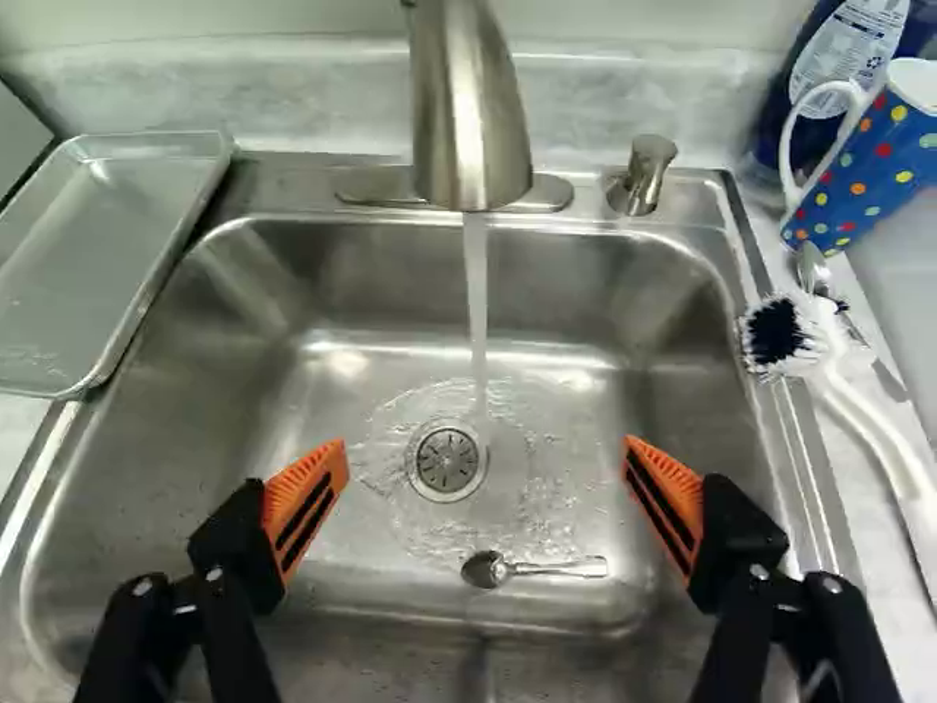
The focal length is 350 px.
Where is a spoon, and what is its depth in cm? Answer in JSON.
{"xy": [486, 570], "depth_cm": 41.0}
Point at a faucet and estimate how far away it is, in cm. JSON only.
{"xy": [473, 167], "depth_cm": 13.5}
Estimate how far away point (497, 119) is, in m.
0.131
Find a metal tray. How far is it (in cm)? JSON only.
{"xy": [95, 230], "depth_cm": 36.4}
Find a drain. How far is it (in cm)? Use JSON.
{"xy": [447, 462], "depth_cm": 46.8}
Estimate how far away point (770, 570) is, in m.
0.105
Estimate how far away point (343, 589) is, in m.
0.407
